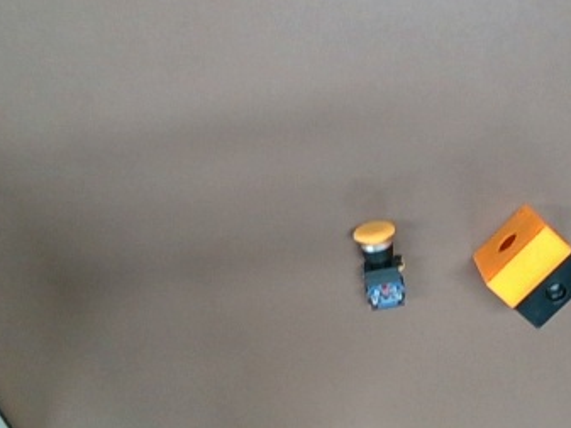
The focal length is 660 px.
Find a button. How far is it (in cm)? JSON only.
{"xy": [382, 266], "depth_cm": 61.0}
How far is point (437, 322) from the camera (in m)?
0.65
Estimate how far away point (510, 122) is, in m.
0.58
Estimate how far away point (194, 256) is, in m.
0.63
